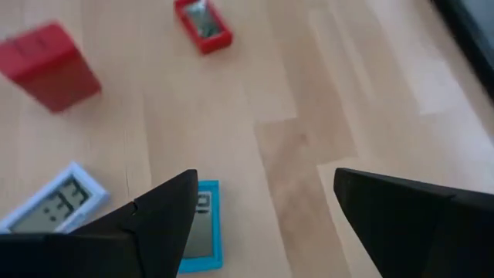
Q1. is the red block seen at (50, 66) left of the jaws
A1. yes

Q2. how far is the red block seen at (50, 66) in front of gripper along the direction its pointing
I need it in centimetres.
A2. About 7.8 cm along the axis.

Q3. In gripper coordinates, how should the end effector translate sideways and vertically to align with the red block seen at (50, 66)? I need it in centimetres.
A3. Go 14.2 cm left and 4.2 cm up.

